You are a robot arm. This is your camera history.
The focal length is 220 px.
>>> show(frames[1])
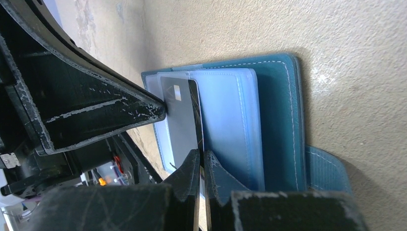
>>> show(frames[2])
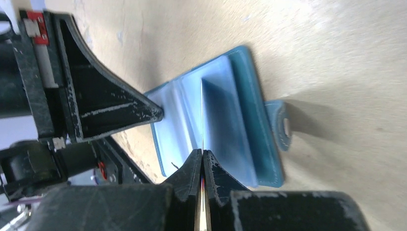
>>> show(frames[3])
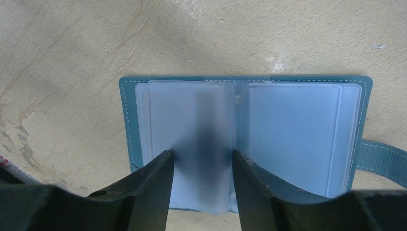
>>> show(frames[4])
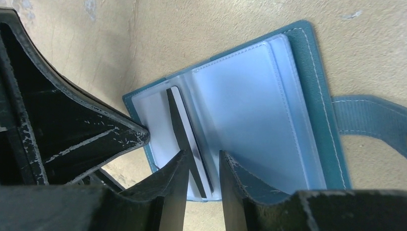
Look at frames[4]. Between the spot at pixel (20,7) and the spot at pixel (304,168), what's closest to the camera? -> Pretty sure it's the spot at pixel (304,168).
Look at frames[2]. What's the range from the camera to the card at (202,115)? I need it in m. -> About 0.182 m.
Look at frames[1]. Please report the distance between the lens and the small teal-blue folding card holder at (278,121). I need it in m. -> Estimated at 0.099 m.
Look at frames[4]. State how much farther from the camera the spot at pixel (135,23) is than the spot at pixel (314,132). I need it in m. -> Just about 0.043 m.
